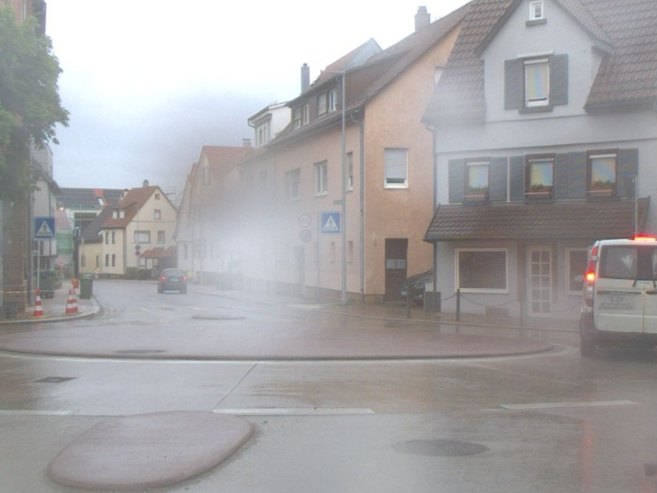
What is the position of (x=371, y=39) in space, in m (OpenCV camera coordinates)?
(2.25, -10.19, 54.31)

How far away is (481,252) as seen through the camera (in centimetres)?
3078

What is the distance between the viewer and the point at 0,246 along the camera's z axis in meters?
35.1

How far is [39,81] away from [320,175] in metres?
17.3

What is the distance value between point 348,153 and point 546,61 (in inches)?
500

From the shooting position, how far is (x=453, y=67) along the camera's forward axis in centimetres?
3255

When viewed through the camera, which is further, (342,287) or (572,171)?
(342,287)

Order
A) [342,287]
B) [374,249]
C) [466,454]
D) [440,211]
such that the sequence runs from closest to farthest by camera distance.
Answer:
1. [466,454]
2. [440,211]
3. [374,249]
4. [342,287]

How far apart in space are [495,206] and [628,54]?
5435mm

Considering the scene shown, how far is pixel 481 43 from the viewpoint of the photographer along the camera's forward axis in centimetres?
3264

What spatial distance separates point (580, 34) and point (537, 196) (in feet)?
14.3

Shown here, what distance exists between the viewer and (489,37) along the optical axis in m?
30.3

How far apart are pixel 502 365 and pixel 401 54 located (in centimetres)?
2929

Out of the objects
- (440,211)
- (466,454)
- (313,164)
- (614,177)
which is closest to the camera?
(466,454)

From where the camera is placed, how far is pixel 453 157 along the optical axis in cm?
3141

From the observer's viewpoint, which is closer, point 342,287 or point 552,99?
point 552,99

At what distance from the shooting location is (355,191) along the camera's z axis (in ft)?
130

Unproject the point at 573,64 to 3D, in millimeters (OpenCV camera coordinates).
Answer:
(6761, -4802, 28797)

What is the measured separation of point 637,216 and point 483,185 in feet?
19.1

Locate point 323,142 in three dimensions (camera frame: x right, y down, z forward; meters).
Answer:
(-0.21, -4.15, 44.03)

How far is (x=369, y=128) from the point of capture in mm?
38420

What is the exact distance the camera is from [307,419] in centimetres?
995

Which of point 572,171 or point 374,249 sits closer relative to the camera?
point 572,171
